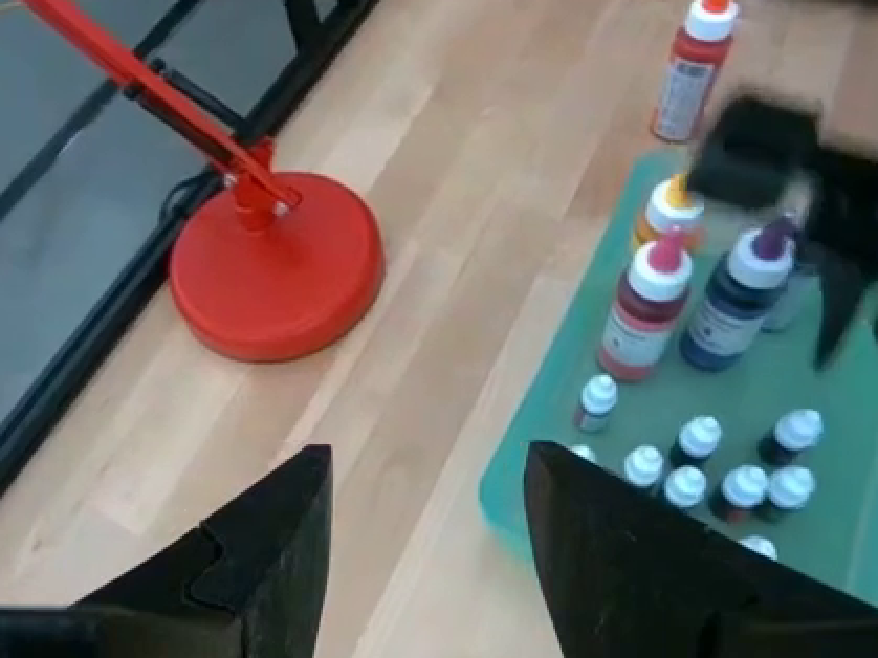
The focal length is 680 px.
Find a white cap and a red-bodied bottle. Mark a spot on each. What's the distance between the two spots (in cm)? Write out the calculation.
White cap: pixel (684, 489), depth ≈ 33.3 cm
Red-bodied bottle: pixel (700, 45), depth ≈ 43.0 cm
Offset in the image plane ≈ 27.0 cm
Depth offset = 43.0 - 33.3 = 9.7 cm
Straight-line distance = sqrt(offset in the image plane^2 + depth offset^2) = sqrt(27.0^2 + 9.7^2) = 28.7 cm
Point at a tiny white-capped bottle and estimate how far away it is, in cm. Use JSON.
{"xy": [600, 390], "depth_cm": 36.7}
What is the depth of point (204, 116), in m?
0.41
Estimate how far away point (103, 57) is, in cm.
38.9
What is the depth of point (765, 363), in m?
0.40
